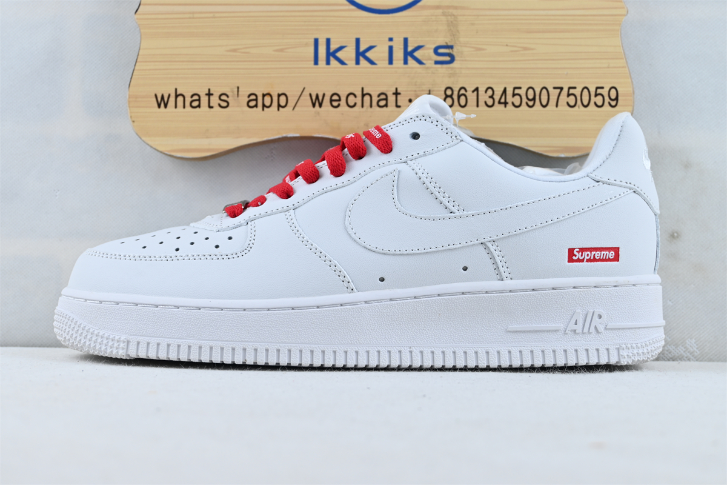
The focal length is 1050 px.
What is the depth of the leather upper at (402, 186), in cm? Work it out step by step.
Edge pixels: (89, 249), (660, 212)
Real size ≈ 28.1 cm
Apparent size = √((660 − 89)² + (249 − 212)²) = 572 px
Depth = focal length × real size ÷ apparent size = 1050 × 28.1 ÷ 572 = 51.6 cm
